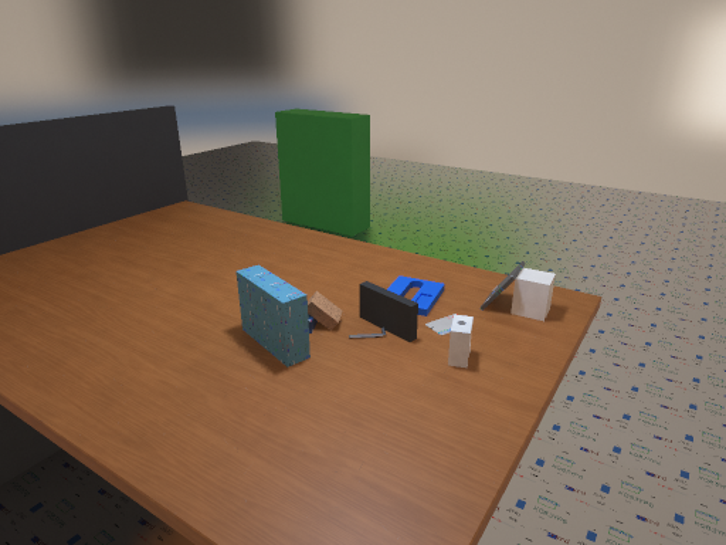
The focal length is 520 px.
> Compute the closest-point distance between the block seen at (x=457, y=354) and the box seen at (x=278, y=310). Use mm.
about 255 millimeters
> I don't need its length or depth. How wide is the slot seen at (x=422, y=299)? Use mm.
about 26 millimeters
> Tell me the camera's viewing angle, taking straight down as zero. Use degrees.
about 66°
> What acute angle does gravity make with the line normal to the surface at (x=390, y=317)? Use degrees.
about 90°
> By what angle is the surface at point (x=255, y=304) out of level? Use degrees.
about 90°
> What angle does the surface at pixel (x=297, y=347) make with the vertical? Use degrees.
about 0°
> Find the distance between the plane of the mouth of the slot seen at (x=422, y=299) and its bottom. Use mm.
about 5 millimeters
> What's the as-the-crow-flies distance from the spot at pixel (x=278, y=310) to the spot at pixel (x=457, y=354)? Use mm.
about 329 millimeters
